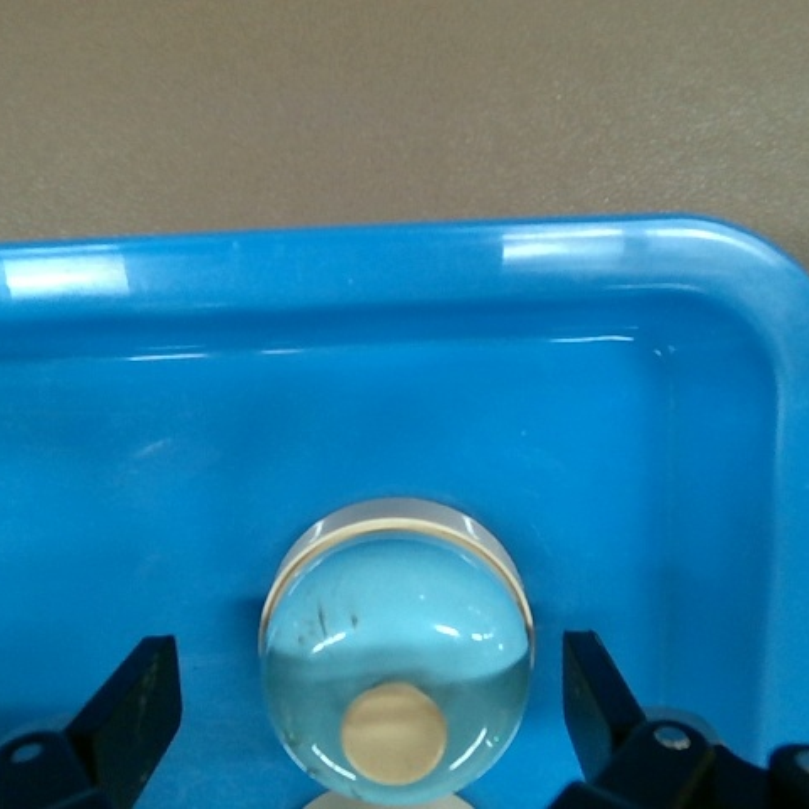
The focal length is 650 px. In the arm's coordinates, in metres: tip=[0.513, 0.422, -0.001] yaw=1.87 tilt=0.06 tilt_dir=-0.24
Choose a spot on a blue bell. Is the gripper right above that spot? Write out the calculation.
Blue bell: pixel (393, 661)
Going straight down, the gripper lands at: (370, 644)
Gap right in the image ≈ 0.008 m
Gap up in the image ≈ 0.018 m, after correcting for the viewing angle (in raw pixels, the point is below the landing spot)
Image right, in the arm's axes = (cos(yaw), sin(yaw)) = (cos(1.87), sin(1.87)) = (-0.295, 0.956)
Image up, in the arm's axes = (-sin(yaw), cos(yaw)) = (-0.956, -0.295)
Move = gap right × image right + gap up × image up = 0.008 × (-0.295, 0.956) + 0.018 × (-0.956, -0.295) = (-0.020, 0.002) m
New position = tip + move = (0.513, 0.422) + (-0.020, 0.002) = (0.493, 0.424) m
Distance to move = √((-0.020)² + 0.002²) = 0.02010 m
Lined up (within 0.02 m)? 0.02010 ≥ 0.02, so no
